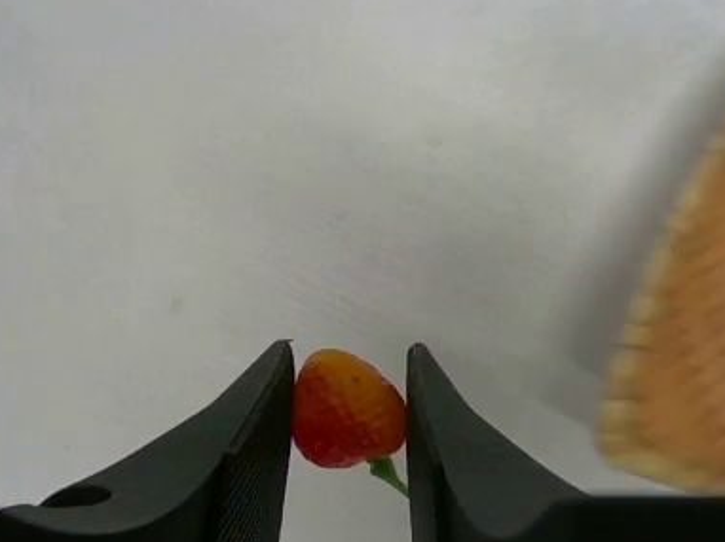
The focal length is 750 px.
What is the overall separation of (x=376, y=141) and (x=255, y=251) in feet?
0.207

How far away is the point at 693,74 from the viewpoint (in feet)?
0.766

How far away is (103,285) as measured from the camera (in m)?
0.303

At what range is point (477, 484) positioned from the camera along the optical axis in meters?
0.079

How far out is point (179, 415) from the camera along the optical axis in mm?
309

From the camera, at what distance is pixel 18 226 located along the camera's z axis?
0.306 metres

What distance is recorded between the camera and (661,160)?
0.794ft

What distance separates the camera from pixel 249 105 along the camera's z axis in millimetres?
270

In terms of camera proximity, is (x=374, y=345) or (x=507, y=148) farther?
(x=374, y=345)

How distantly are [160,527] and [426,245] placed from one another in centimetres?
21.2

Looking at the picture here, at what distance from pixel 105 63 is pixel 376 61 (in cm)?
10.4

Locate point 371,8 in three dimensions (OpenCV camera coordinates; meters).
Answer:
(0.003, -0.089, 0.253)

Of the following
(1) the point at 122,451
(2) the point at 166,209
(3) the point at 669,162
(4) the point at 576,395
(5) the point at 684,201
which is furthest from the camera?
(1) the point at 122,451

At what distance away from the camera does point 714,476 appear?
0.209 m

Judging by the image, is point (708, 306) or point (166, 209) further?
point (166, 209)

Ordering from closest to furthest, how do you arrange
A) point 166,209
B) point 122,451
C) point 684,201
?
point 684,201 → point 166,209 → point 122,451

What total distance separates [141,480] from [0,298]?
0.883 feet

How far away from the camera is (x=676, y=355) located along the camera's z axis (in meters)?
0.212

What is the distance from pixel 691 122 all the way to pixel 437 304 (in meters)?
0.105

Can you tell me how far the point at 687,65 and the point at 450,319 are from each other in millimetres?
116

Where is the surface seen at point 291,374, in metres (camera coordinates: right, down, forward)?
(-0.013, 0.018, 0.133)

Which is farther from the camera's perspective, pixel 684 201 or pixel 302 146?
pixel 302 146

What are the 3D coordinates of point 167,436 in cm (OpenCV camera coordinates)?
(-2.5, 2.1, 9.4)
